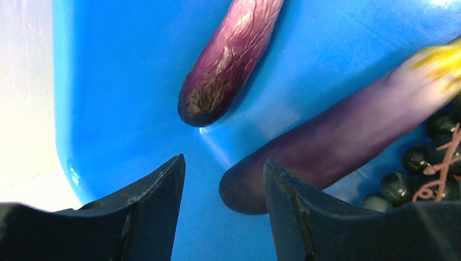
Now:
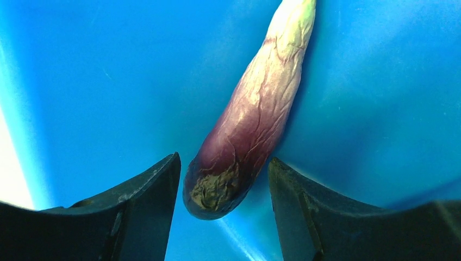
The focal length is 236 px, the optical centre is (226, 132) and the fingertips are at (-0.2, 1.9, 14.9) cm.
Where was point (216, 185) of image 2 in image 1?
[213, 84]
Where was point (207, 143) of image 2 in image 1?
[206, 51]
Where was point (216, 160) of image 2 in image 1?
[214, 63]
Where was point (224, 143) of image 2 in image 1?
[223, 46]
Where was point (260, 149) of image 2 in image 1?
[251, 53]
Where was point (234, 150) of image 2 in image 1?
[230, 52]
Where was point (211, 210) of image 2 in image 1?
[206, 112]
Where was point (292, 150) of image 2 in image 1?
[275, 64]
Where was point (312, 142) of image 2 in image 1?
[291, 51]
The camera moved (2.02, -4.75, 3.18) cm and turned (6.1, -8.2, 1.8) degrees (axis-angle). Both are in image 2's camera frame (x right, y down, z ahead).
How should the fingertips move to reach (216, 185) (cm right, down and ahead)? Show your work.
In image 1: (213, 84)
Lens distortion: small
Without the rotation = (213, 84) rotated by (-6.1, 8.2, -1.8) degrees = (246, 110)
Shift in y = 110 - 185 = -75 px
Pixels from centre = 110 - 132 = -22 px
Depth = (focal length × move down - pixels from centre × move ahead) / shift = (236 × (-4.75) - (-22) × 3.18) / (-75) = (-1121 - (-69.96)) / (-75) = -1051.04 / (-75) = 14.0 cm
Right of the camera = (x - centre x) × depth / focal length = (216 - 226) × 14.0 / 236 = -0.6 cm
Down from the camera = (y - centre y) × depth / focal length = (185 - 132) × 14.0 / 236 = 3.1 cm
Offset = (right, down, depth) - fingertips = (-0.6, 3.1, 14.0) - (-0.2, 1.9, 14.9) = (-0.4, 1.2, -0.9) cm
If I closed now, would that point be between the fingertips? yes
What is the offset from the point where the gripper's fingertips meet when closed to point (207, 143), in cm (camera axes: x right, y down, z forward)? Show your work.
In image 1: (206, 51)
Lens distortion: small
Without the rotation = (206, 51) rotated by (-6.1, 8.2, -1.8) degrees = (238, 79)
Shift in y = 79 - 143 = -64 px
Pixels from centre = 79 - 132 = -53 px
Depth = (focal length × move down - pixels from centre × move ahead) / shift = (236 × (-4.75) - (-53) × 3.18) / (-64) = (-1121 - (-168.54)) / (-64) = -952.46 / (-64) = 14.9 cm
Right of the camera = (x - centre x) × depth / focal length = (207 - 226) × 14.9 / 236 = -1.2 cm
Down from the camera = (y - centre y) × depth / focal length = (143 - 132) × 14.9 / 236 = 0.7 cm
Offset = (right, down, depth) - fingertips = (-1.2, 0.7, 14.9) - (-0.2, 1.9, 14.9) = (-1.0, -1.2, 0.0) cm
If I closed now, would that point be between the fingertips? maybe
